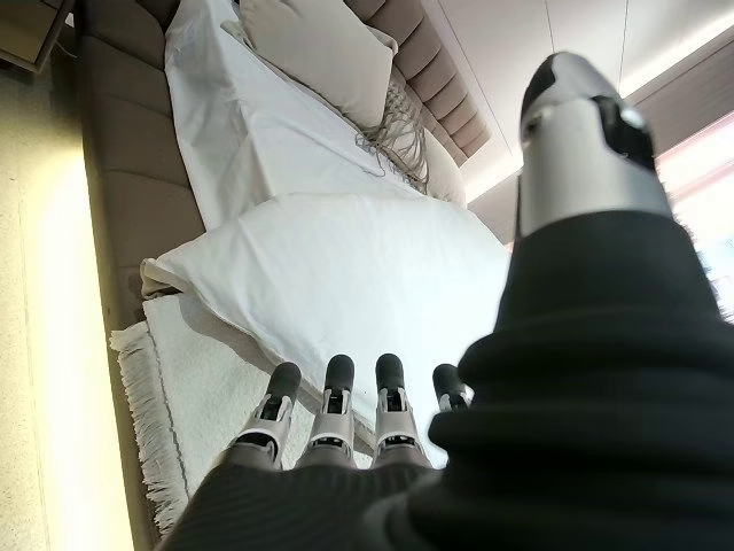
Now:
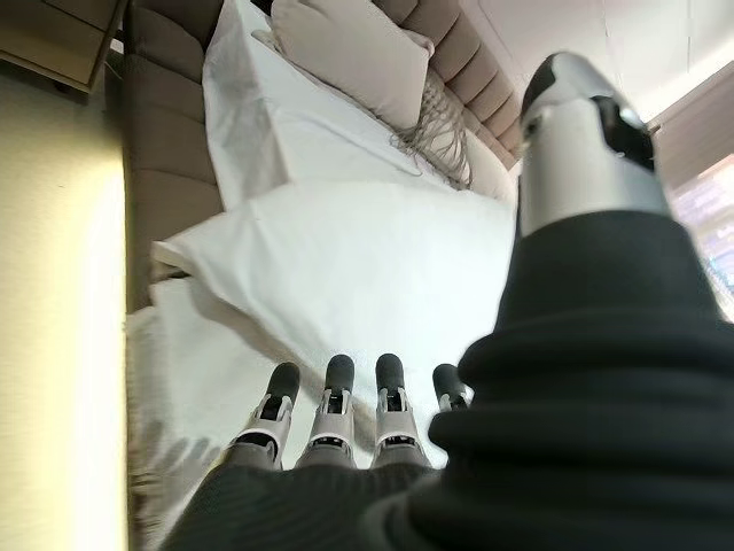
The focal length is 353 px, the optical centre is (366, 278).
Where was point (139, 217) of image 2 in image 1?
[115, 225]
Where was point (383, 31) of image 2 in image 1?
[351, 29]
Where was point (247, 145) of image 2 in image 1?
[221, 148]
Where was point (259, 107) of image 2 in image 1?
[233, 109]
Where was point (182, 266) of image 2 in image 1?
[174, 284]
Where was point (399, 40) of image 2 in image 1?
[366, 39]
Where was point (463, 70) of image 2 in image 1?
[425, 70]
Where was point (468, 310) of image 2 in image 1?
[435, 320]
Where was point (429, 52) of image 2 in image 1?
[393, 51]
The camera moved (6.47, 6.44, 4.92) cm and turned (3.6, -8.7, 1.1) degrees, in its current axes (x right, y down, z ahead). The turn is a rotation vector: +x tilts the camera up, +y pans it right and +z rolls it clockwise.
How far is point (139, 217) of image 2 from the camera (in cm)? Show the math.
Match in image 1: (115, 225)
Lens distortion: small
Corrected for the turn = (115, 225) rotated by (-3.6, 8.7, -1.1) degrees = (189, 255)
Shift in x = 189 − 139 = 50 px
Pixels from centre = 189 − 366 = -177 px
Depth = (focal length × move right − pixels from centre × move ahead) ÷ shift = (353 × 6.47 − (-177) × 4.92) ÷ 50 = (2283.91 − (-870.84)) ÷ 50 = 3154.75 ÷ 50 = 63.1 cm
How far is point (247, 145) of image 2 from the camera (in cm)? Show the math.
Match in image 1: (221, 148)
Lens distortion: small
Corrected for the turn = (221, 148) rotated by (-3.6, 8.7, -1.1) degrees = (281, 180)
Shift in y = 180 − 145 = 35 px
Pixels from centre = 180 − 278 = -98 px
Depth = (focal length × move down − pixels from centre × move ahead) ÷ shift = (353 × 6.44 − (-98) × 4.92) ÷ 35 = (2273.32 − (-482.16)) ÷ 35 = 2755.48 ÷ 35 = 78.7 cm
